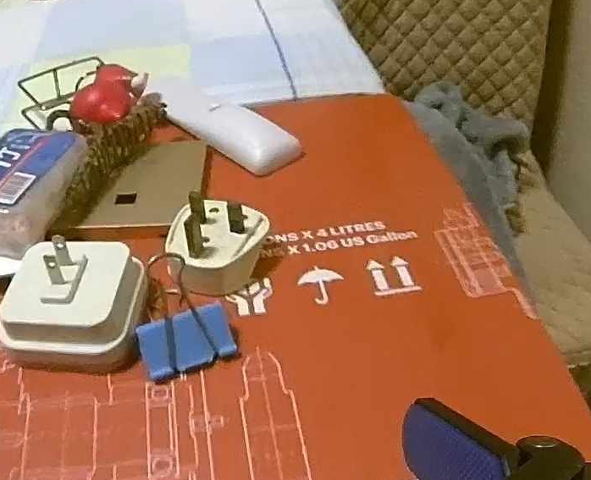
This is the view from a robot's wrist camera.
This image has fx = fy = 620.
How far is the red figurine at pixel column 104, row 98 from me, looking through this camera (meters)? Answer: approximately 0.396 meters
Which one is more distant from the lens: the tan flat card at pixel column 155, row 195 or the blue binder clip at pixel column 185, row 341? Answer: the tan flat card
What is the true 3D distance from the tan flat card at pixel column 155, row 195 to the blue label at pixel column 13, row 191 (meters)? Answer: approximately 0.086 meters
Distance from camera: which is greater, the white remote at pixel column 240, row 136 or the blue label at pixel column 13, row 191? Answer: the white remote
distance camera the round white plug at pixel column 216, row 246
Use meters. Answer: approximately 0.310 meters
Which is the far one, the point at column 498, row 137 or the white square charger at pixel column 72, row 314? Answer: the point at column 498, row 137
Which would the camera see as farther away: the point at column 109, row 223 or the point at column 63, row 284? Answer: the point at column 109, row 223
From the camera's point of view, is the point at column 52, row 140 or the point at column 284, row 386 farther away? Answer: the point at column 52, row 140
